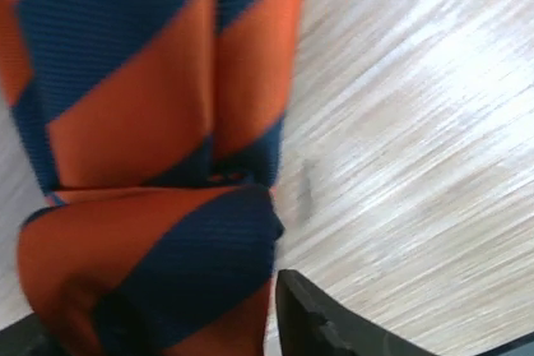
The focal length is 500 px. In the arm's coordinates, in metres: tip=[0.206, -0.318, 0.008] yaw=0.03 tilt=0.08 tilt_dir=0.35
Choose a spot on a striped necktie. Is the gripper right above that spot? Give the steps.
Striped necktie: pixel (135, 7)
Going straight down, the gripper lands at: (192, 255)
Error right in the image: about -0.009 m
Error up in the image: about 0.088 m
Image right, in the arm's axes = (cos(yaw), sin(yaw)) = (cos(0.03), sin(0.03)) = (1.000, 0.030)
Image up, in the arm's axes = (-sin(yaw), cos(yaw)) = (-0.030, 1.000)
Move = error right * image right + error up * image up = -0.009 * (1.000, 0.030) + 0.088 * (-0.030, 1.000) = (-0.012, 0.088) m
Target = tip + move = (0.206, -0.318) + (-0.012, 0.088) = (0.194, -0.230) m
Distance to move = sqrt((-0.012)^2 + 0.088^2) = 0.089 m
Lined up (within 0.02 m)? 0.089 >= 0.02, so no
